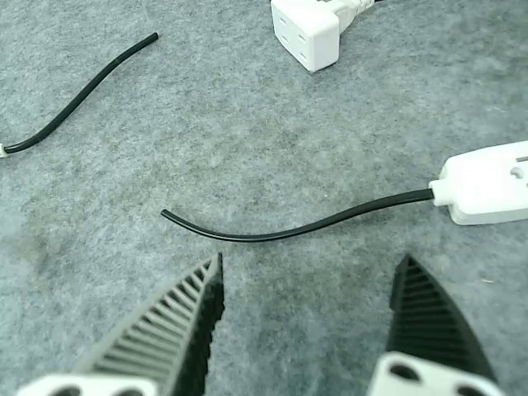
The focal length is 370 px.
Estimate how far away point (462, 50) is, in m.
0.208
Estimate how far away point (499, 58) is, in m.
0.201
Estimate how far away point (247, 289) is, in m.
0.169
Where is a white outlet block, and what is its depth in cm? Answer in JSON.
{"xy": [486, 181], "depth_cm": 15.3}
